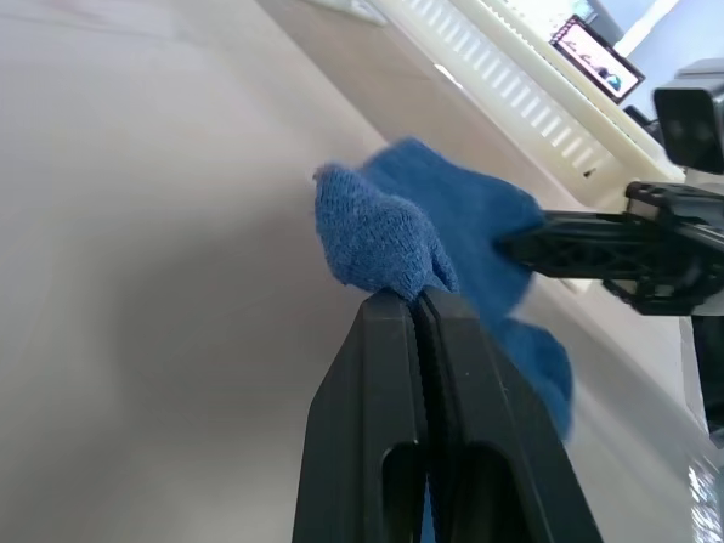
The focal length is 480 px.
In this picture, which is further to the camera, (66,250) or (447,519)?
(66,250)

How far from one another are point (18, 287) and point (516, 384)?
0.408ft

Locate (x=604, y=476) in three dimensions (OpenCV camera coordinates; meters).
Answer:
(0.113, 0.096, 0.221)

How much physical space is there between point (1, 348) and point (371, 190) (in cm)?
9.5

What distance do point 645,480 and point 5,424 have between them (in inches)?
10.70

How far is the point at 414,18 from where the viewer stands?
0.321m

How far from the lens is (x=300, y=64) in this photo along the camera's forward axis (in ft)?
1.095

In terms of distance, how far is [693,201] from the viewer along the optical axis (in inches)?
8.25

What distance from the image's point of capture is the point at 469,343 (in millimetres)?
73

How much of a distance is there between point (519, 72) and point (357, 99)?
0.386ft

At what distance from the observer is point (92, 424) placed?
11.2cm

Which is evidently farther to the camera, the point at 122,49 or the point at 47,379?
the point at 122,49

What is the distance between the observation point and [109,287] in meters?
0.137

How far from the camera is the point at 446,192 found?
20.8cm

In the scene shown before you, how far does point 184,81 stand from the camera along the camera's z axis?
9.20 inches

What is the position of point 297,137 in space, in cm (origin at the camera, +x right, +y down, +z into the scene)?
(-3.6, -7.4, 26.1)

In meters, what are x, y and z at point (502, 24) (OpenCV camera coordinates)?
(0.087, -0.153, 0.291)

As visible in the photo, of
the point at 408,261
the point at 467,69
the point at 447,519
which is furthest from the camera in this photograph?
the point at 467,69

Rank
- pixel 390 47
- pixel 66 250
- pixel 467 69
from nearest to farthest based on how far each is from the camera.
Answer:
1. pixel 66 250
2. pixel 467 69
3. pixel 390 47

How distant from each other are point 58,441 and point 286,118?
0.207m

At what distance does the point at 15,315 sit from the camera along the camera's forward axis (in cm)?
11.7

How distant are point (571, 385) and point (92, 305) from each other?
20.7 centimetres

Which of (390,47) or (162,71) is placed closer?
(162,71)
